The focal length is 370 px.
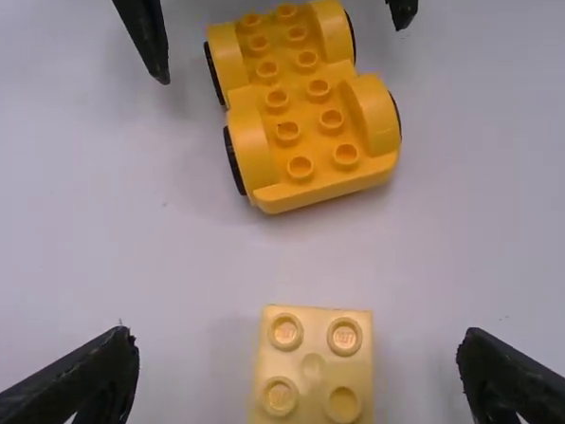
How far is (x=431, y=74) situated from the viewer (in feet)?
0.541

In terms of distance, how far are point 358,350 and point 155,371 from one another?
0.221ft

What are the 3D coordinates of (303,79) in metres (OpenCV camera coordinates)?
(0.008, -0.051, 0.142)

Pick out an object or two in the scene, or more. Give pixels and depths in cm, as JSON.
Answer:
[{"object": "block", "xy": [313, 373], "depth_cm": 9.5}]

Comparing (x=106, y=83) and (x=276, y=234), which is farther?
(x=106, y=83)

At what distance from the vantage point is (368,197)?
140 mm

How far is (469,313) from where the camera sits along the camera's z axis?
11.8 cm

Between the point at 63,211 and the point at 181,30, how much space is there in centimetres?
11.0

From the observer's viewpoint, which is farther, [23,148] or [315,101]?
[23,148]

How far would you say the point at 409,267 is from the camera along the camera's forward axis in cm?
12.7

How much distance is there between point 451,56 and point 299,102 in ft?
0.279

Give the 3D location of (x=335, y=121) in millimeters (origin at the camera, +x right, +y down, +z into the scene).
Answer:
(19, -32, 132)

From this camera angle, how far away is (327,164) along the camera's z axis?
12.6cm

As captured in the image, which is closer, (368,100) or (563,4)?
(368,100)

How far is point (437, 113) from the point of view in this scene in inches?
6.10

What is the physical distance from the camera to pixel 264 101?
0.135 meters

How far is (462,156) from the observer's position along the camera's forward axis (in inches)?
5.68

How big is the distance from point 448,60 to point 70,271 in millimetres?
183
